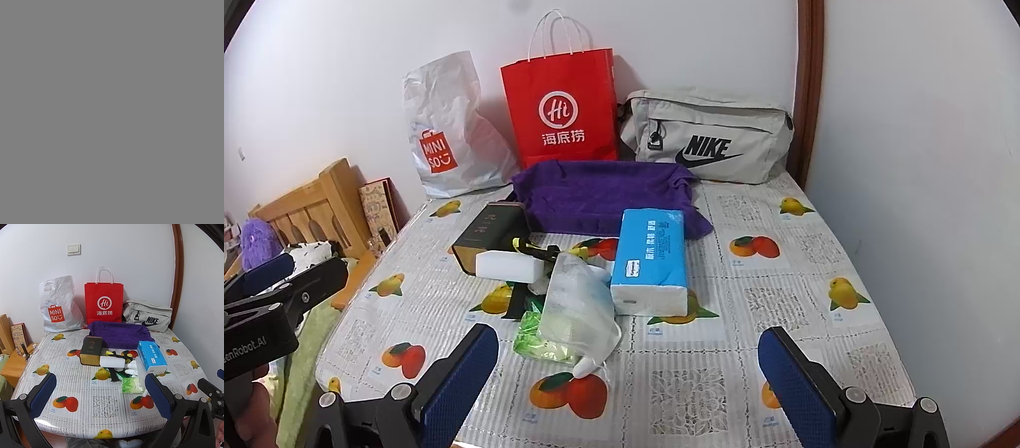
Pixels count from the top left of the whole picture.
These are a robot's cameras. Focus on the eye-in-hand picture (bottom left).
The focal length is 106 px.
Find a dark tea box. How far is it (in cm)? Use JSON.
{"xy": [91, 350], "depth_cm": 40.5}
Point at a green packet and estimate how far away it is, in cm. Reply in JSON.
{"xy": [131, 385], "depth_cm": 31.7}
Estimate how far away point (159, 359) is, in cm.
36.9
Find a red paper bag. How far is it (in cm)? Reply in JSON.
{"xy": [104, 303], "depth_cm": 60.1}
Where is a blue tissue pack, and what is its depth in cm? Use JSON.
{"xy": [152, 355], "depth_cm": 38.4}
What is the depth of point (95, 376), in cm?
38.0
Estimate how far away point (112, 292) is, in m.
0.56
